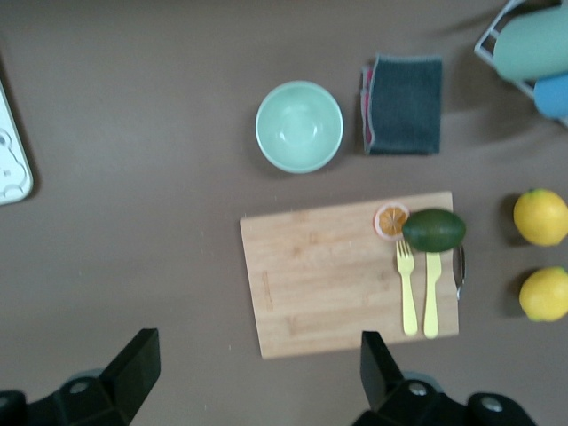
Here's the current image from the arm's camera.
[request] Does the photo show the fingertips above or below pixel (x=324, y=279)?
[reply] below
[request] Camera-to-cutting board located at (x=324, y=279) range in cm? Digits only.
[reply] 55.0
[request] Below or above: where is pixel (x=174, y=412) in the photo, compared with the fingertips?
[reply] below
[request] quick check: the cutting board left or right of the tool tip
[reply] right
